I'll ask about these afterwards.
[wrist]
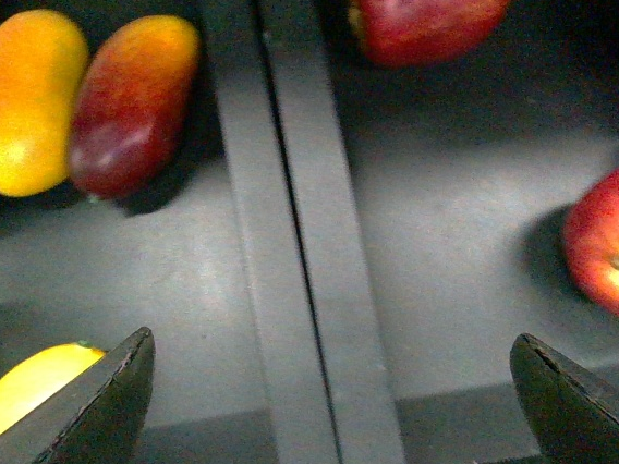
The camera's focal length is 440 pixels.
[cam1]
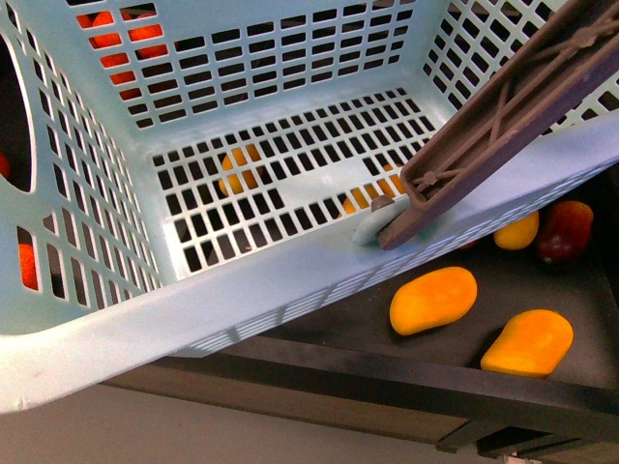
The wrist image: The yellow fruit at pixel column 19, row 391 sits 19.5 cm from the gripper's fingertips.
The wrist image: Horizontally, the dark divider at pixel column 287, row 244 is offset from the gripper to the left.
